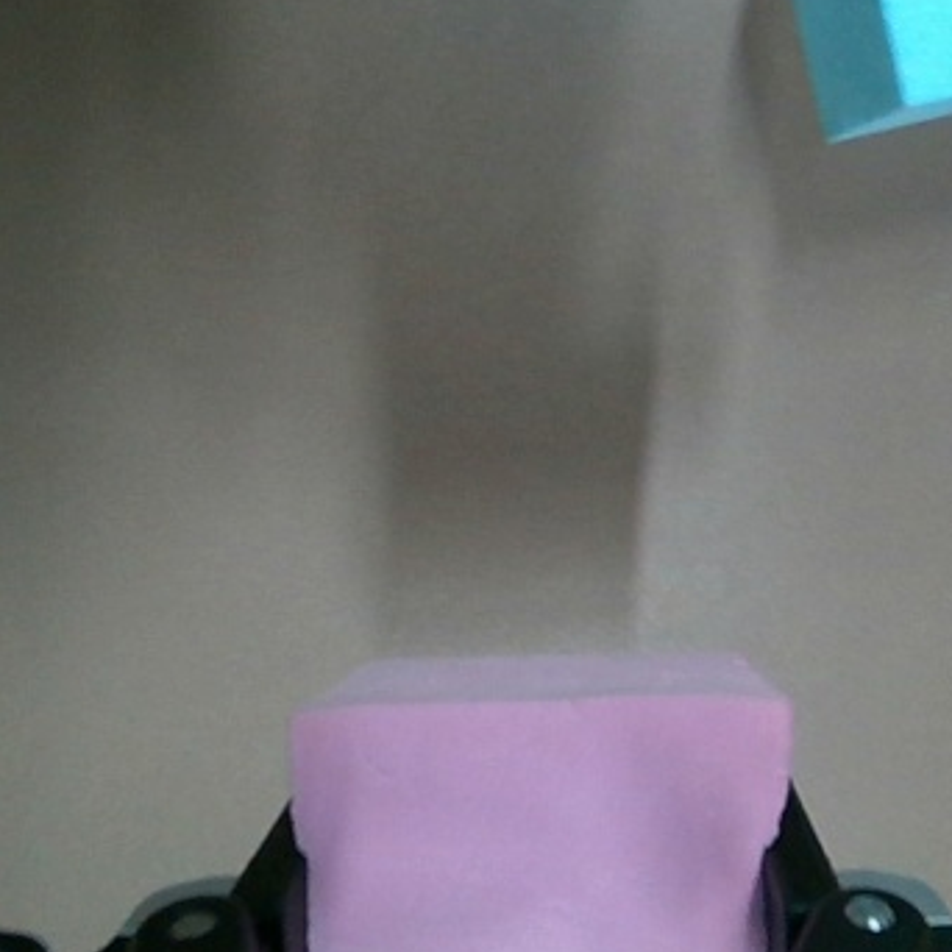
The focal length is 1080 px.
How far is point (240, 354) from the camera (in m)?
0.265
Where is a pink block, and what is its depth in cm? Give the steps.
Pixel: (538, 836)
Edges: (310, 868), (758, 868)
Apparent size = 758 − 310 = 448 px
True size ≈ 5.2 cm
Distance from the camera = focal length × true size / apparent size = 1080 × 5.2 / 448 = 12.5 cm
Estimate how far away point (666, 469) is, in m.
0.277
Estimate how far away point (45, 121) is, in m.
0.253
